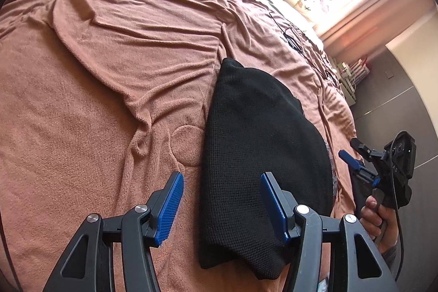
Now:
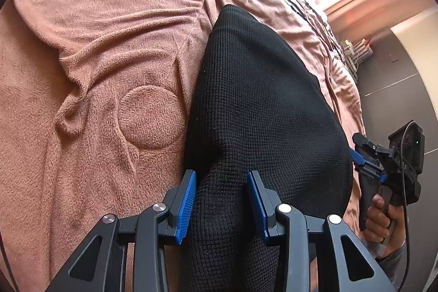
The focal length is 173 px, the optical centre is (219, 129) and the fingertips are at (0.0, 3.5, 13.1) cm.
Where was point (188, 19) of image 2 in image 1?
[208, 71]
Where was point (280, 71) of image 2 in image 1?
[274, 107]
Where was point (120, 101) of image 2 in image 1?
[171, 135]
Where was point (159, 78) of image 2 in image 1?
[193, 120]
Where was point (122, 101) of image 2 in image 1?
[172, 135]
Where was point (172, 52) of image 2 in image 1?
[200, 100]
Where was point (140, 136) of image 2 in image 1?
[185, 158]
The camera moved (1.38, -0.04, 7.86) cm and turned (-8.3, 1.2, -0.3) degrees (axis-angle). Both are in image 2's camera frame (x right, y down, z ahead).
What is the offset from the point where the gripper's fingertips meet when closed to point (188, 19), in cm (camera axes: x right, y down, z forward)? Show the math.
Same point in image 1: (208, 71)
Lens distortion: too large to triangulate
Depth ≈ 17.5 cm
Right of the camera ≈ -3.6 cm
Down from the camera ≈ -13.2 cm
From the fingertips = (right, down, depth) − fingertips = (-3.6, -13.2, 17.5) − (0.0, 3.5, 13.1) = (-3.6, -16.7, 4.4) cm
Would the fingertips close on that exact spot? no
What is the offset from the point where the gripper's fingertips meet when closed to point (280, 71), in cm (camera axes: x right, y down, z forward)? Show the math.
Same point in image 1: (274, 107)
Lens distortion: too large to triangulate
Depth ≈ 18.5 cm
Right of the camera ≈ 7.2 cm
Down from the camera ≈ -6.8 cm
From the fingertips = (right, down, depth) − fingertips = (7.2, -6.8, 18.5) − (0.0, 3.5, 13.1) = (7.2, -10.3, 5.4) cm
Would the fingertips close on that exact spot? no
